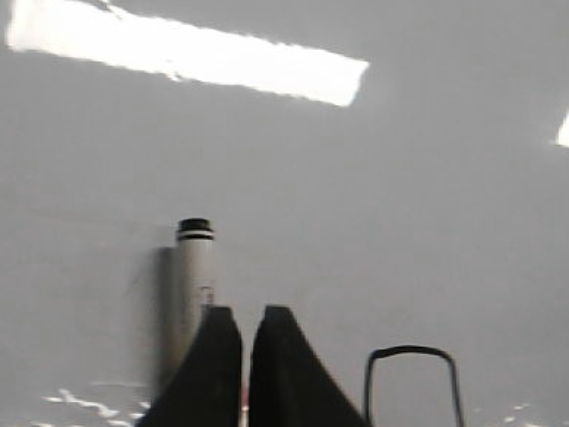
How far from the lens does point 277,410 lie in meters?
0.087

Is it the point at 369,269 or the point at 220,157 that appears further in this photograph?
the point at 369,269

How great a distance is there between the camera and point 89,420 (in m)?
0.267

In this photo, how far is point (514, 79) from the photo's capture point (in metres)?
0.418

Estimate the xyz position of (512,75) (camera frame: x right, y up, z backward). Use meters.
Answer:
(0.131, 0.080, -0.419)

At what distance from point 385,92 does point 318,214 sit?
0.263 feet

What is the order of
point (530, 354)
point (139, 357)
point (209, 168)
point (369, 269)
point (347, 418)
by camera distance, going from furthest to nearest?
point (530, 354) > point (369, 269) > point (209, 168) > point (139, 357) > point (347, 418)

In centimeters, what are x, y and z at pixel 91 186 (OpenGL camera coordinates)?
(-7.6, 1.1, -28.3)

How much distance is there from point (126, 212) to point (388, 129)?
0.143m

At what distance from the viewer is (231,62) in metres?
0.326

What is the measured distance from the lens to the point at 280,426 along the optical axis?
84mm

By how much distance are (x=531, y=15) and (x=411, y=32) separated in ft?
0.333

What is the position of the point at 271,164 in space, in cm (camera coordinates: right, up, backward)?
(-0.6, 2.2, -32.4)

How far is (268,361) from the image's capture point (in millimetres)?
97

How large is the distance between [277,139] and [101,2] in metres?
0.098

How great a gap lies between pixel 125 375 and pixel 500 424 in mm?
184

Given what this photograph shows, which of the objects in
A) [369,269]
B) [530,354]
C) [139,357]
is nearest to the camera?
[139,357]

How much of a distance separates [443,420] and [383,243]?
0.083 meters

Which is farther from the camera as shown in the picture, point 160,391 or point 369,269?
point 369,269

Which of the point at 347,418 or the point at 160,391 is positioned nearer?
the point at 347,418

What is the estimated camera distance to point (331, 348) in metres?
0.321

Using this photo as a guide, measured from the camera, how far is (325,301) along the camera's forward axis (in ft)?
1.064

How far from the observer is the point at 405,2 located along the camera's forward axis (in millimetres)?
393
